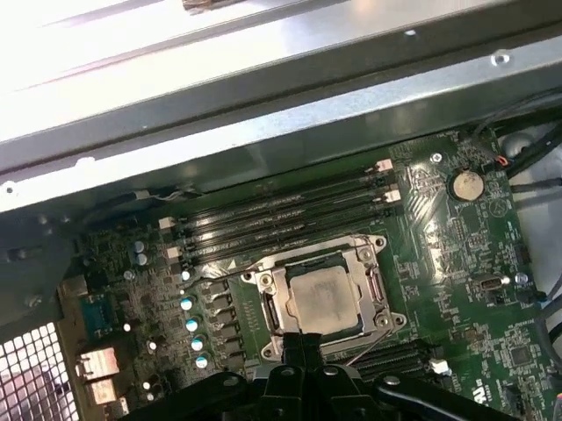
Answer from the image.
Q1. Need depth of the cpu cover at x=372, y=286 from the camera. No need to be exact.
A1. ~23 centimetres

Q2. Measure the cpu cover at x=372, y=286 to pixel x=248, y=298, straight line. No need to be exact.
A2. ~9 centimetres

Q3. I need to know if pixel x=147, y=265 is closer than 43 centimetres to the camera.
A3. yep

Q4. How far does pixel x=248, y=298 lie from the point of view of this shot? No need to be exact.
A4. ~24 centimetres

Q5. how much farther is pixel x=427, y=210 compared to pixel x=283, y=118
No need to be exact.
A5. ~15 centimetres

